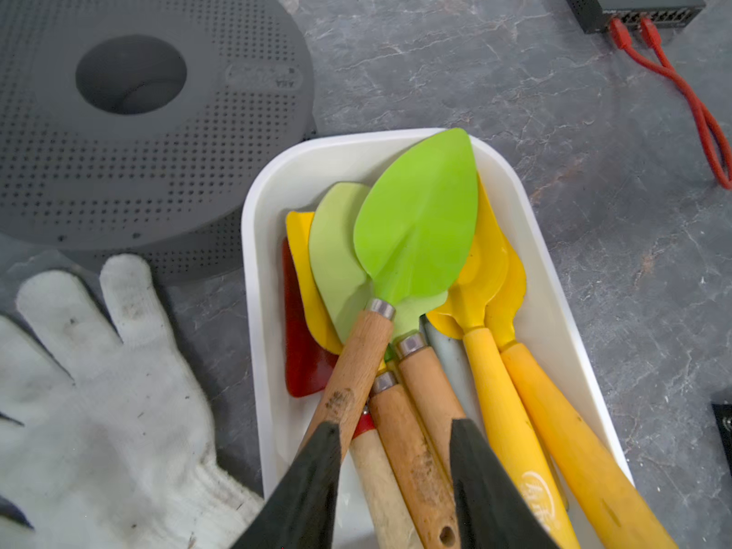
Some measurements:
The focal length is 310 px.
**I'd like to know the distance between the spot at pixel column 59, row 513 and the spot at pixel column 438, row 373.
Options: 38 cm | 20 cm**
20 cm

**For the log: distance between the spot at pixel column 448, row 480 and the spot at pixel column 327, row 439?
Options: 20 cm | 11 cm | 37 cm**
11 cm

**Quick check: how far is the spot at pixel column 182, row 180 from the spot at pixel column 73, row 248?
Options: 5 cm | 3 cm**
5 cm

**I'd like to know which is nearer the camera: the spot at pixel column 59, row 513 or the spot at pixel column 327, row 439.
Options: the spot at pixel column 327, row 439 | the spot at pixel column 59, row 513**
the spot at pixel column 327, row 439

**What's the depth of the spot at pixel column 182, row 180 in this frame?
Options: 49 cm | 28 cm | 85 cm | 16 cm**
16 cm

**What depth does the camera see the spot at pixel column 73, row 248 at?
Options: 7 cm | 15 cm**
15 cm

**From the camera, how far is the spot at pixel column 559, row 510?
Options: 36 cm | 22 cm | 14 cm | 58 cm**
14 cm

